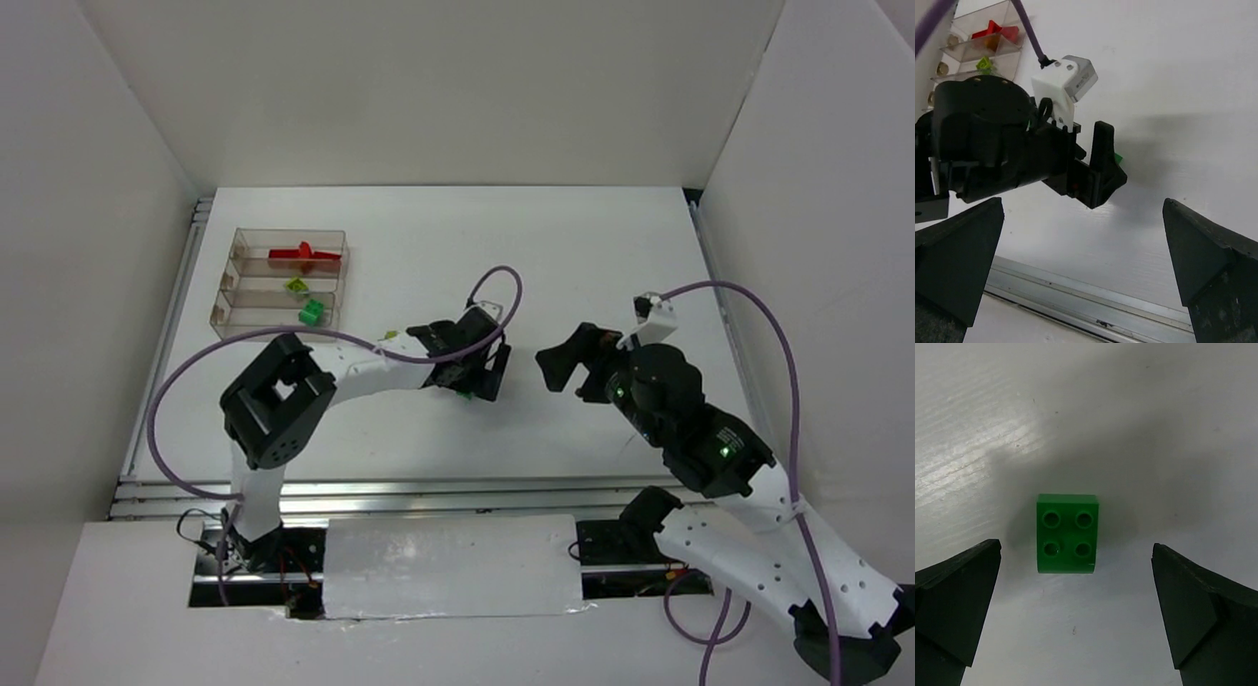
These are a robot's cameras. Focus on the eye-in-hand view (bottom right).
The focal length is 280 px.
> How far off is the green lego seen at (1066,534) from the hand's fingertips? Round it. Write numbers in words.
one centimetre
